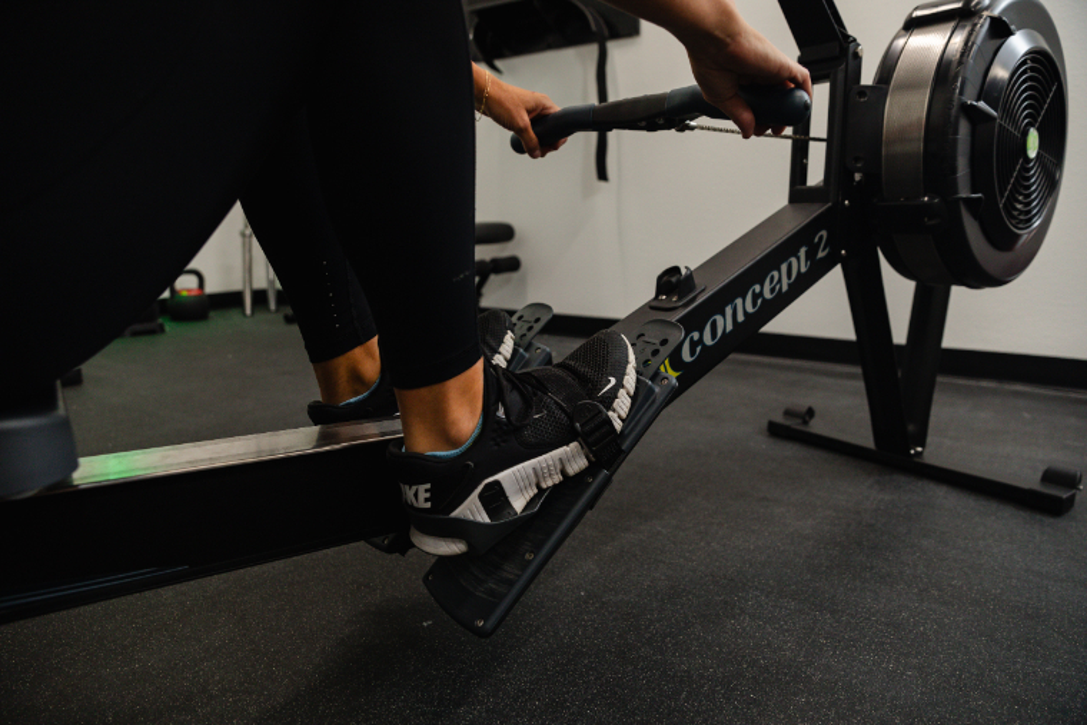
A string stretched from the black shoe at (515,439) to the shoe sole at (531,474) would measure 4 centimeters.
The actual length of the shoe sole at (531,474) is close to 26 centimeters.
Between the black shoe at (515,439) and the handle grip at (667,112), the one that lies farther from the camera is the handle grip.
